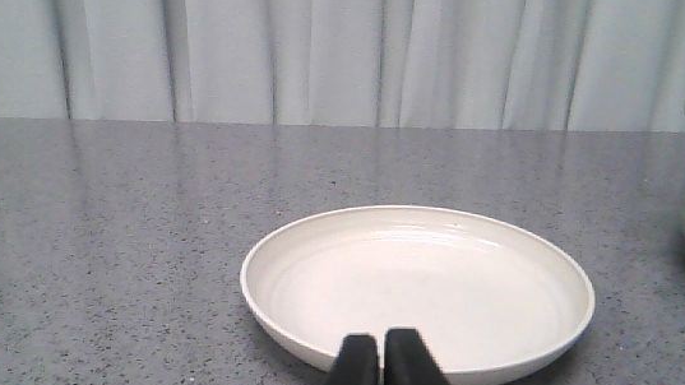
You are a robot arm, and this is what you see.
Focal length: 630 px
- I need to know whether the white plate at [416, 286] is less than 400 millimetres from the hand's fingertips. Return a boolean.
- true
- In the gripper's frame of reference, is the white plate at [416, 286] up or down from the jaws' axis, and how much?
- down by 113 millimetres
